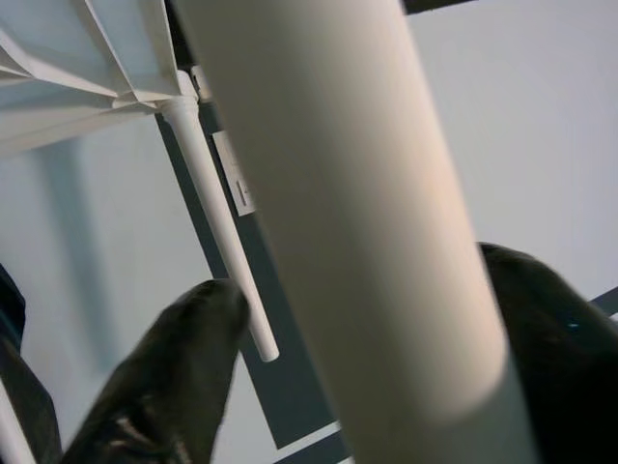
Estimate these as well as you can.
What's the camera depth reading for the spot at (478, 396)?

~6.0 centimeters

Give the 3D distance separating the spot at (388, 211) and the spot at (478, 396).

~3.2 centimeters

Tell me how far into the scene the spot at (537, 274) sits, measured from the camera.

~7.2 centimeters

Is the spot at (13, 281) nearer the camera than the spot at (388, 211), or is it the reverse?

the spot at (388, 211)

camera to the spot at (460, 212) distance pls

~6.6 centimeters

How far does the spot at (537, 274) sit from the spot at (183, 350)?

~6.5 centimeters

